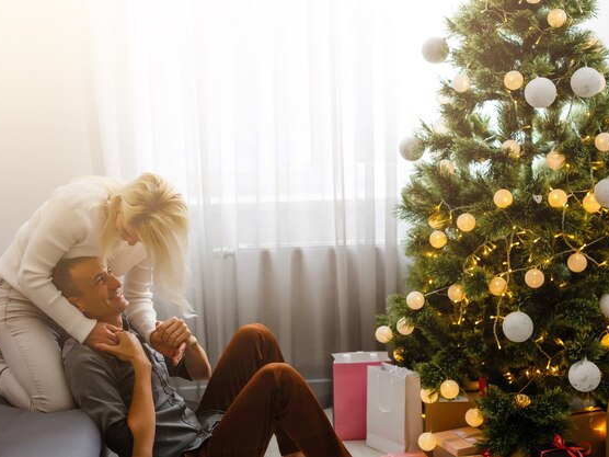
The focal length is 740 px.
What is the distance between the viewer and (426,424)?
2.51m

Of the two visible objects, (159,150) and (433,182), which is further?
(159,150)

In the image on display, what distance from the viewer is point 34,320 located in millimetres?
1925

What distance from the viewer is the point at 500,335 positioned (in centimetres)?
235

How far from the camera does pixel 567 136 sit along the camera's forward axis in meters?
2.17

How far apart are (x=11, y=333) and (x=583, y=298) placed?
1607mm

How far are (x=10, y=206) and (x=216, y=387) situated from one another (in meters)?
1.13

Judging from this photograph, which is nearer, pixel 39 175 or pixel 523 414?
pixel 523 414

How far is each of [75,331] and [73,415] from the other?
0.21 meters

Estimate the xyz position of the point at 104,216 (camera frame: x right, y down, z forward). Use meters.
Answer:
(-0.52, -0.03, 1.94)

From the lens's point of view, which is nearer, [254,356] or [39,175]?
[254,356]

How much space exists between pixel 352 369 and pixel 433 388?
1.47 ft

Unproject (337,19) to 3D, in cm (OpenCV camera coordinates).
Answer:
(13, -80, 285)

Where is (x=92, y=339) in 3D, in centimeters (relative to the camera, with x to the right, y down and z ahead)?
(-54, 28, 190)

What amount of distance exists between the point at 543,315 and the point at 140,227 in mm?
1238

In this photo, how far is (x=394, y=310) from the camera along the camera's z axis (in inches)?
96.0

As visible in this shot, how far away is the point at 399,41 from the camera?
9.53ft

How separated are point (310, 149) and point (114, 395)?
1.41 m

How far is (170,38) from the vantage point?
2818mm

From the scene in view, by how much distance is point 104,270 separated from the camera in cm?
195

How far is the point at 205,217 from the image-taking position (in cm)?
291
